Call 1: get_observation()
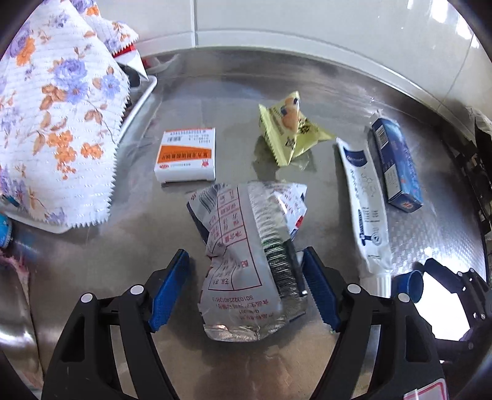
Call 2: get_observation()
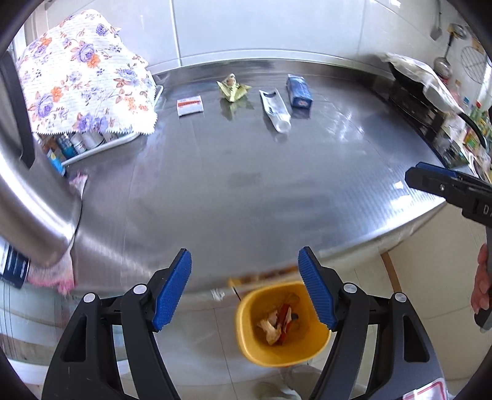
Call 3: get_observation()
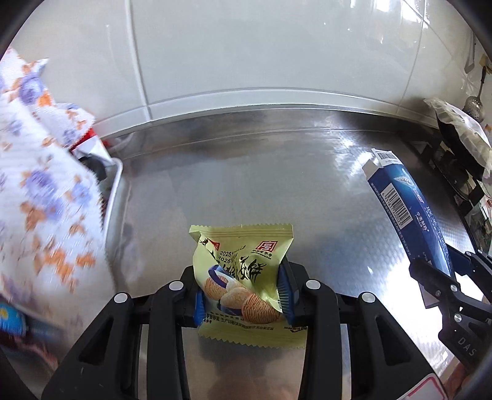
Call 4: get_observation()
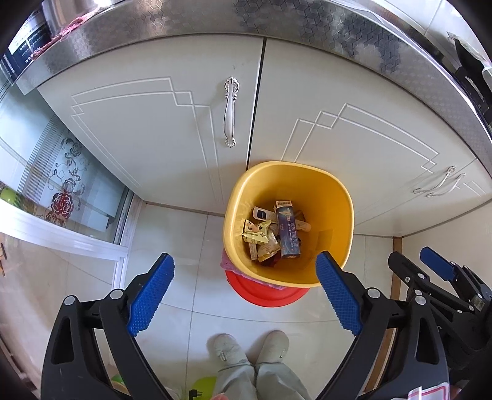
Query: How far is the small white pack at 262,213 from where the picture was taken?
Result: That's 48.3cm.
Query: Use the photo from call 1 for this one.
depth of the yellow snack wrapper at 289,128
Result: The yellow snack wrapper at 289,128 sits about 13.9cm away.
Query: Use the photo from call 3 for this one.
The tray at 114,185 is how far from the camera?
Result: It's 21.4cm away.
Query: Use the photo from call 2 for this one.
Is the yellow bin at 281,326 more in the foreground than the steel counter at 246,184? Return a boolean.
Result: False
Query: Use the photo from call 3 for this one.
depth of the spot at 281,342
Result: It's 7.2cm away.
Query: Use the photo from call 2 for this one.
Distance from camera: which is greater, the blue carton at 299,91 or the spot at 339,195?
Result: It would be the blue carton at 299,91.
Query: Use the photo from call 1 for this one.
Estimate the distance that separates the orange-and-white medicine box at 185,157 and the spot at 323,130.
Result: 12.4cm or so.
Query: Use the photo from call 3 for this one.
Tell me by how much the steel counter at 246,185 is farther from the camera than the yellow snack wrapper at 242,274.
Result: It's 15.9cm deeper.
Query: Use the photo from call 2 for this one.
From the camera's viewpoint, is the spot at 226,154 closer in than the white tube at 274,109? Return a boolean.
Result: True
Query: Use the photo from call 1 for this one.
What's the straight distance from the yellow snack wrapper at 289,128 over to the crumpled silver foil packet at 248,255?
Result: I'd say 10.8cm.
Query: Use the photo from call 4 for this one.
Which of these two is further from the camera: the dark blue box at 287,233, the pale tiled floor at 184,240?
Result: The pale tiled floor lies farther out.
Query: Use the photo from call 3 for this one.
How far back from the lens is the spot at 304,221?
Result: The spot at 304,221 sits about 21.3cm away.
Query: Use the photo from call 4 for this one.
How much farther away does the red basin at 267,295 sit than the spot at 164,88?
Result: Around 28.0cm, I think.
